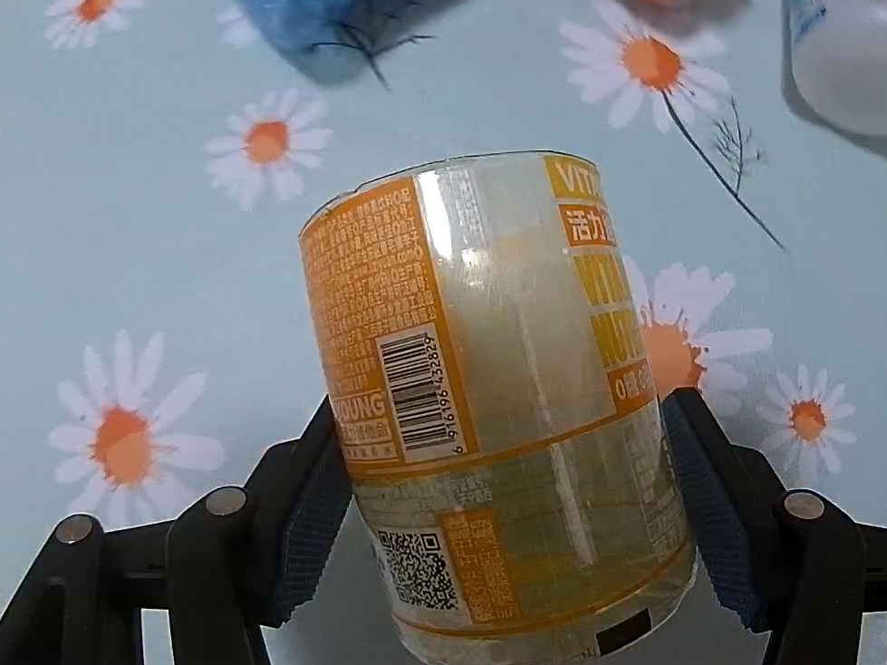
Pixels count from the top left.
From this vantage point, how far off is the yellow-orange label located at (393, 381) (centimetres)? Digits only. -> 7.3
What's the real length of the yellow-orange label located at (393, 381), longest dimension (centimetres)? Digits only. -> 3.8
